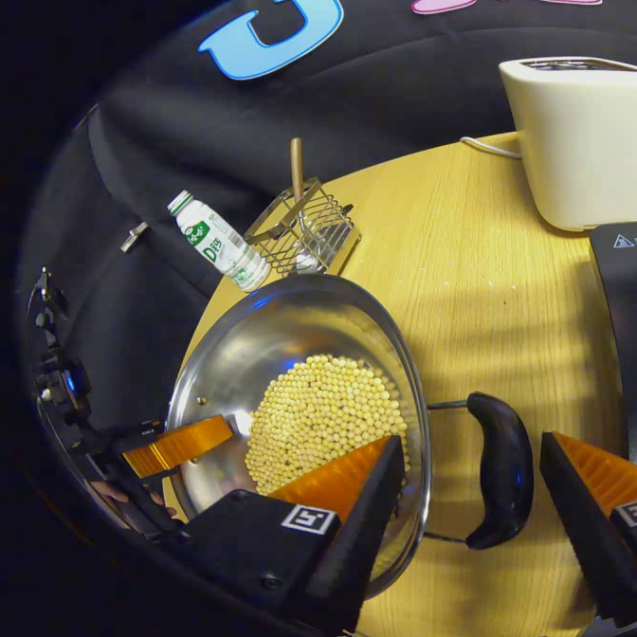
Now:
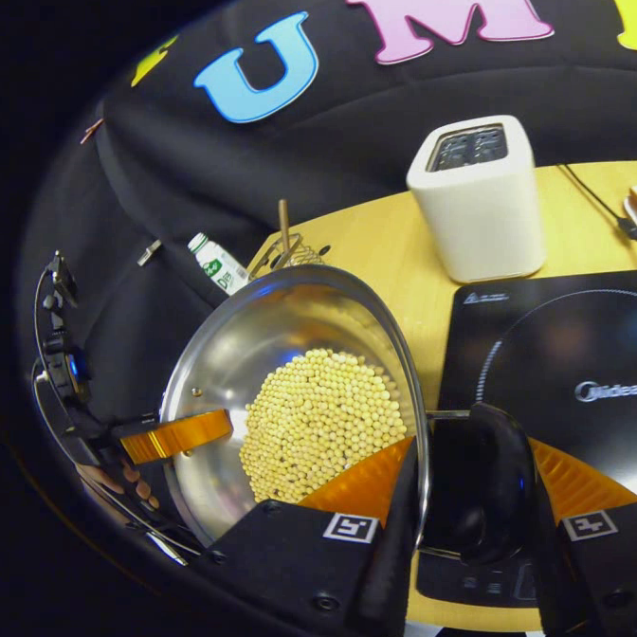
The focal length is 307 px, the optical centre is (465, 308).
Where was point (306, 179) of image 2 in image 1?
[317, 140]
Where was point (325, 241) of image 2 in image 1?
[346, 200]
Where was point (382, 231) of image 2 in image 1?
[423, 186]
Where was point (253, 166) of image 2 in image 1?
[255, 127]
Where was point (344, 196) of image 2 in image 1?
[364, 159]
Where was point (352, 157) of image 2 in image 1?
[376, 111]
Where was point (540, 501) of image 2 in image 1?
on the gripper
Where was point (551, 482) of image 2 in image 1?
on the gripper
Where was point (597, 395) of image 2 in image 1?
out of view
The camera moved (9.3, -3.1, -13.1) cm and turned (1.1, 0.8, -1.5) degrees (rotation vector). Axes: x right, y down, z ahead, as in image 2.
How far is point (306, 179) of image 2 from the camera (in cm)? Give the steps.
Same point in image 1: (317, 140)
Lens distortion: too large to triangulate
Estimated depth ≈ 61.5 cm
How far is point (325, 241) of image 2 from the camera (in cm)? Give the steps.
Same point in image 1: (346, 200)
Lens distortion: too large to triangulate
Estimated depth ≈ 59.6 cm
